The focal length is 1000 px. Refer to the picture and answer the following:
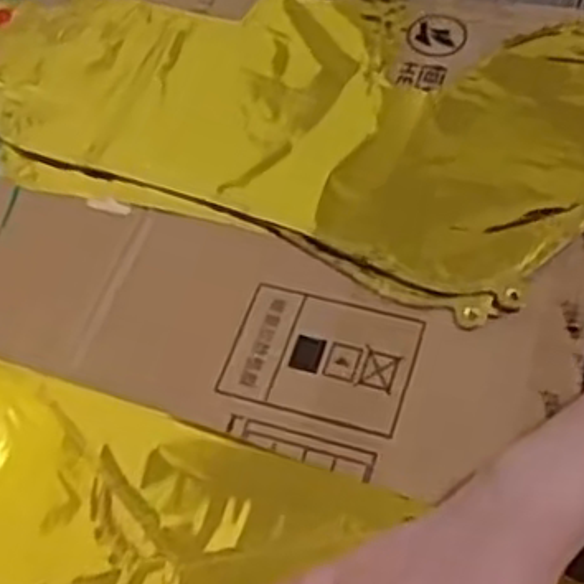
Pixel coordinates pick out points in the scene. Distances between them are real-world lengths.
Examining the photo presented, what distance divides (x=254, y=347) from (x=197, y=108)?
175 millimetres

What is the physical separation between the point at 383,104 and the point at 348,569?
28.1 centimetres

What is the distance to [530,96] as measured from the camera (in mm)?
581

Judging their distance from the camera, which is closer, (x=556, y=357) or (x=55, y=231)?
(x=556, y=357)

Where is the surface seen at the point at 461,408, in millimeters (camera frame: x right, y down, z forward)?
(81, 55, 480)

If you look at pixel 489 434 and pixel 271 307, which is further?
pixel 271 307

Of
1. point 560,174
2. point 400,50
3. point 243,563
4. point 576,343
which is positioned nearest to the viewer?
point 243,563

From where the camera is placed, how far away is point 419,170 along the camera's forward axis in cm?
55.6

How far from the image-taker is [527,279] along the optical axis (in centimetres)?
51.7

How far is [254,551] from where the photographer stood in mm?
450

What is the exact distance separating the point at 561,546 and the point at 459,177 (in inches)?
8.83

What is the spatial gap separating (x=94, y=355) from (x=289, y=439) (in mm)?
110

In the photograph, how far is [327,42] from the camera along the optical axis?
62.4 cm

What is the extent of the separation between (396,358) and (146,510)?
13.9cm

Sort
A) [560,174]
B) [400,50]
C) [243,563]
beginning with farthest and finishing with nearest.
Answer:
[400,50]
[560,174]
[243,563]

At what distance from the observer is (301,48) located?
0.62 metres

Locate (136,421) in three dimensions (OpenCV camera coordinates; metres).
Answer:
(-0.074, 0.061, 0.488)

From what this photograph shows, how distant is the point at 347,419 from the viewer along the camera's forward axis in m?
0.48

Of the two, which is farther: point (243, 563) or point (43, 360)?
point (43, 360)

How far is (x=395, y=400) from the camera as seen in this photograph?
19.18 inches

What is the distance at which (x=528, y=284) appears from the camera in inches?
20.28

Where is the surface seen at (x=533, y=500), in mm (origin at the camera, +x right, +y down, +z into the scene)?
(98, 84, 410)

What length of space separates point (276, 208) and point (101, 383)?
134 millimetres
